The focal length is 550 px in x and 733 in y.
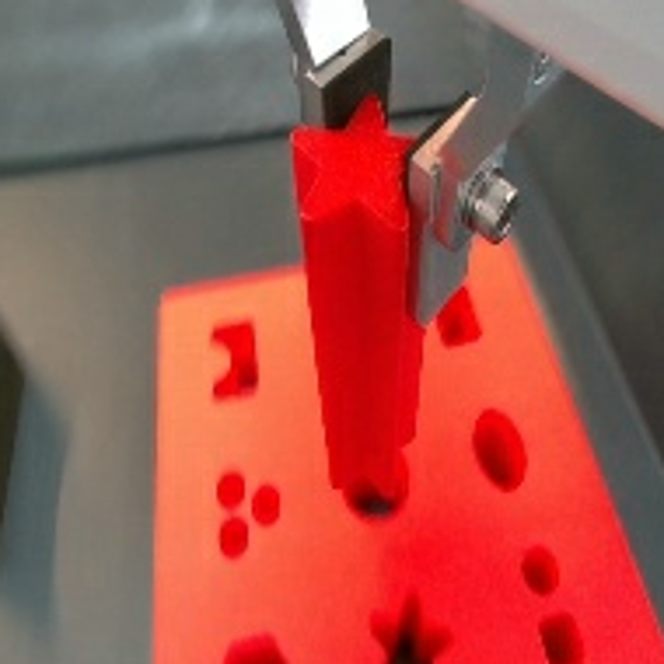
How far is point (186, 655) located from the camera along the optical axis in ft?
0.79

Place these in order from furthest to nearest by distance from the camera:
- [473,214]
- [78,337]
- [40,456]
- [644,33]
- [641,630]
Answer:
[78,337] > [40,456] > [641,630] > [473,214] > [644,33]

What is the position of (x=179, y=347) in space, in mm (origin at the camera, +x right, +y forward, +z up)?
(-89, 326, -7)

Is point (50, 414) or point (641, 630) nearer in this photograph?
point (641, 630)

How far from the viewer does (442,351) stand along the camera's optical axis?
1.047ft

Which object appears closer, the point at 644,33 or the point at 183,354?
the point at 644,33

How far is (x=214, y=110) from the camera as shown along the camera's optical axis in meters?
0.50

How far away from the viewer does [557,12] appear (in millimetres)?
68

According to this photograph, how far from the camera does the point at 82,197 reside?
18.67 inches

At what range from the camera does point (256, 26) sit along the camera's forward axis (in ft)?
1.61

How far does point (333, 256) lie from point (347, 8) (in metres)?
0.04

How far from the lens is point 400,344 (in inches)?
5.65

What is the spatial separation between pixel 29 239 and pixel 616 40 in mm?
476

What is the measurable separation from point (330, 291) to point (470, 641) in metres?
0.16

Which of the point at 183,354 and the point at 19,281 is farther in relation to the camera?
the point at 19,281

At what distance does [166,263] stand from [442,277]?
339mm

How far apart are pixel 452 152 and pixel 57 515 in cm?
30.9

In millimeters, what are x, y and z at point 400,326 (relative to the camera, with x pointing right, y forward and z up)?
(17, 139, 1)

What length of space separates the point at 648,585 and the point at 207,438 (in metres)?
0.25

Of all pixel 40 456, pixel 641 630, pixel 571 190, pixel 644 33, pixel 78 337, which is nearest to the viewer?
pixel 644 33

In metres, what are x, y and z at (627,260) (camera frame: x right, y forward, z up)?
(0.204, 0.367, 0.037)

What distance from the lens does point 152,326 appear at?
401 millimetres

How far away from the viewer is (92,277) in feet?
1.40
